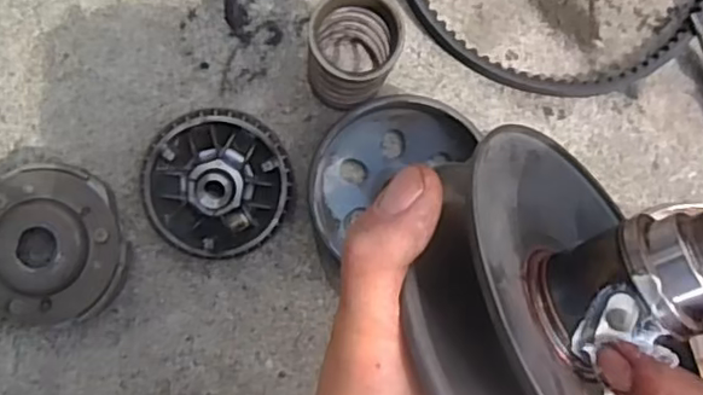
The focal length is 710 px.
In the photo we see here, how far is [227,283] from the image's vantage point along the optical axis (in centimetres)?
51.8

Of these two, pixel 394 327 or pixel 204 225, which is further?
pixel 204 225

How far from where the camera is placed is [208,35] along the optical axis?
1.707ft

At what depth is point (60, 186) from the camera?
0.48 metres

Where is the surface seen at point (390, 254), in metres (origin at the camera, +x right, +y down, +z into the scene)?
(0.012, 0.017, 0.221)

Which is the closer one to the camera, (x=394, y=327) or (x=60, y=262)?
(x=394, y=327)

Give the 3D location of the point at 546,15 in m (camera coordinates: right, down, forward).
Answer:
(0.149, -0.139, 0.536)

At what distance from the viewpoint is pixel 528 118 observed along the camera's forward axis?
0.54 metres

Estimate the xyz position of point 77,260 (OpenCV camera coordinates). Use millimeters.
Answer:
(-185, 42, 477)

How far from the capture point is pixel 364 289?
222mm

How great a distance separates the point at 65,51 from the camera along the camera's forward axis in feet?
1.68

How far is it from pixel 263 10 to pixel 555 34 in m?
0.22

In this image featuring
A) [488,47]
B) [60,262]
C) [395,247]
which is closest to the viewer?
[395,247]

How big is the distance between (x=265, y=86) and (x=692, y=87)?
326 millimetres

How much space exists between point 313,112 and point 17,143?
8.46 inches

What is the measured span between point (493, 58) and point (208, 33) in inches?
8.47

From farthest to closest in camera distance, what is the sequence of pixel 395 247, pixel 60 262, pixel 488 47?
pixel 488 47
pixel 60 262
pixel 395 247

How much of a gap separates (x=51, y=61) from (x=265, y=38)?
0.514 ft

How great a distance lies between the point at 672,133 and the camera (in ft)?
1.78

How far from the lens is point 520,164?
27.4cm

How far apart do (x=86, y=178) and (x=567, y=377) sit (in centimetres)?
36.5

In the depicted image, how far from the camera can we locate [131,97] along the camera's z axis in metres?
0.52

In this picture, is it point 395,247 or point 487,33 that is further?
point 487,33
